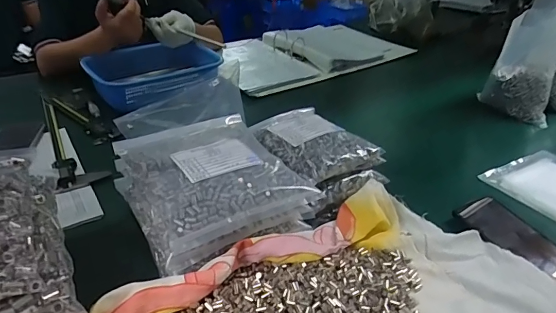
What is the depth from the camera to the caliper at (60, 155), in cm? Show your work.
Edge pixels: (42, 97), (57, 194)
Real size across the line of sight ≈ 18.3 cm
Size in the image = √((57 - 42)² + (194 - 97)²) = 98 px
Focal length ≈ 400 px
Depth = focal length · real size / size in the image = 400 · 18.3 / 98 = 74.7 cm
